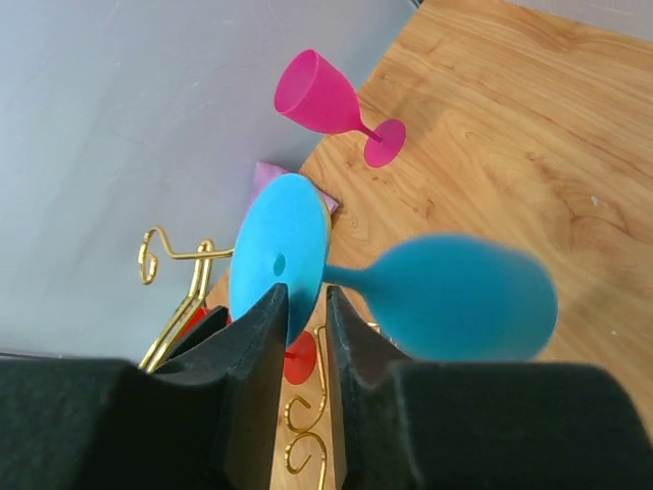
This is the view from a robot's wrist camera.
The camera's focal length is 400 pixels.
how far away is the surface at x=606, y=101 from the camera in this shot
roughly 36.1 cm
Can you see whether the surface at x=649, y=178 or the surface at x=81, y=445 is farther from the camera?
the surface at x=649, y=178
Give the 3D distance separating the surface at x=303, y=459 and the surface at x=60, y=110.
roughly 60.5 cm
Is the surface at x=303, y=459 farther from the camera than the surface at x=60, y=110, or is it the other way around?
the surface at x=60, y=110
How far into the scene is the surface at x=210, y=330, counting from the camera?
roughly 24.8 cm
